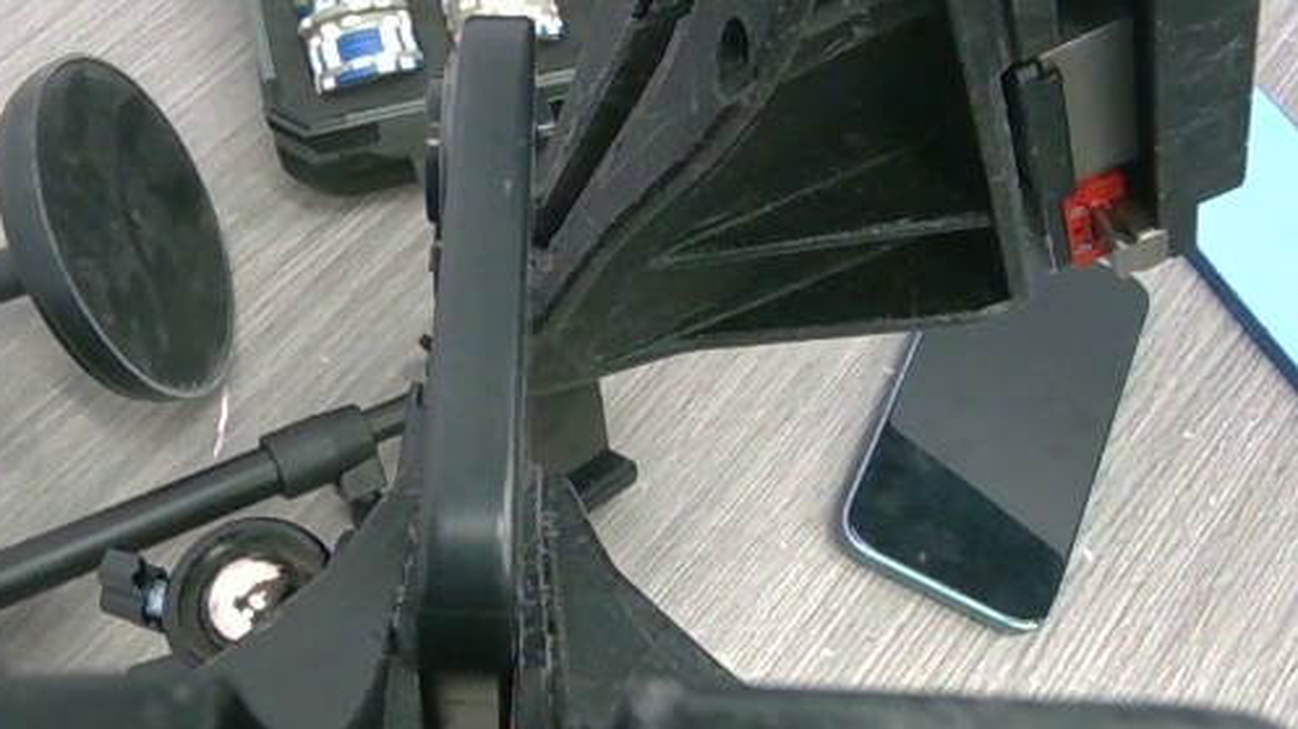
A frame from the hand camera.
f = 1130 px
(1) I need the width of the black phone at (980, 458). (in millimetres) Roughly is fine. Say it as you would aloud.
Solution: Seventy millimetres
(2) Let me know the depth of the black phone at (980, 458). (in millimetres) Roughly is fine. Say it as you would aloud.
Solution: Three hundred seventy-six millimetres
